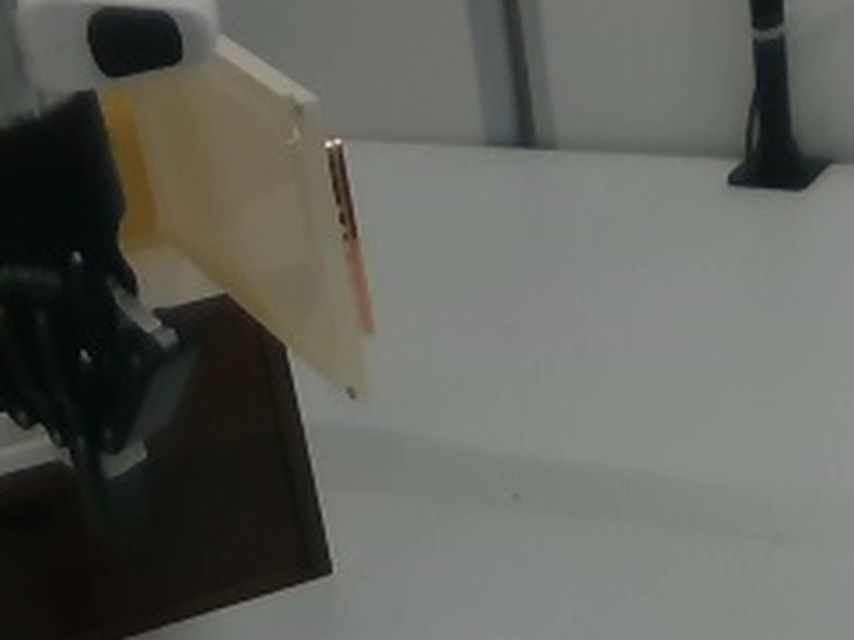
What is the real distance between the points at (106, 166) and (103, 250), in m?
0.031
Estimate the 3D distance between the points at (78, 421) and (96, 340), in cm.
4.3
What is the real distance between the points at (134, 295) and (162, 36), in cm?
10.1
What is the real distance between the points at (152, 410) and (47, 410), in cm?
4.5
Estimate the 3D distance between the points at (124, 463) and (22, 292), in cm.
8.1
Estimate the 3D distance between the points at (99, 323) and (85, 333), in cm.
1.0
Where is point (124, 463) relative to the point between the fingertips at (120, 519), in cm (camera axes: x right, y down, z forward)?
0.5, -2.2, -2.1
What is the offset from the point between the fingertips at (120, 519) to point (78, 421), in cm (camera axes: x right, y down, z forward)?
-0.9, -3.7, -4.0
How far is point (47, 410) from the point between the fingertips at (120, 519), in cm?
5.7
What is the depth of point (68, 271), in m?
0.794
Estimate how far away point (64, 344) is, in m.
0.812
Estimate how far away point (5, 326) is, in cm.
82.2
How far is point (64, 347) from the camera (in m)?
0.813
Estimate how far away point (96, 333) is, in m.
0.806
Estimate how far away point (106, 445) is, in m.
0.845
